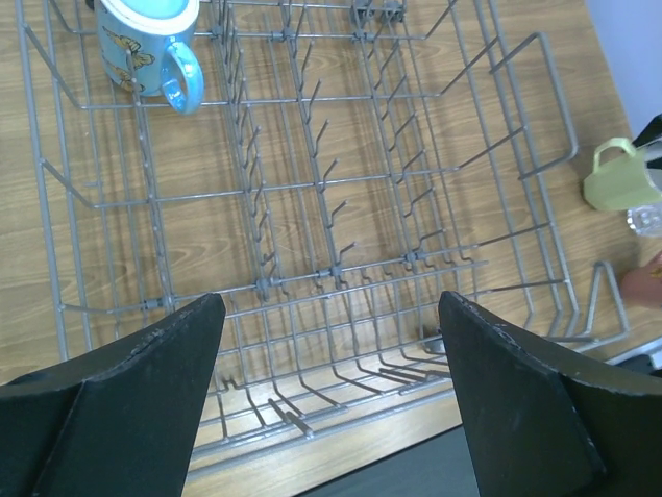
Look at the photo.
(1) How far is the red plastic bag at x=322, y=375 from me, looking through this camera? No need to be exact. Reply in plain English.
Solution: This image doesn't seem to have a red plastic bag in it.
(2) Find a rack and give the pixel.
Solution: x=258, y=280
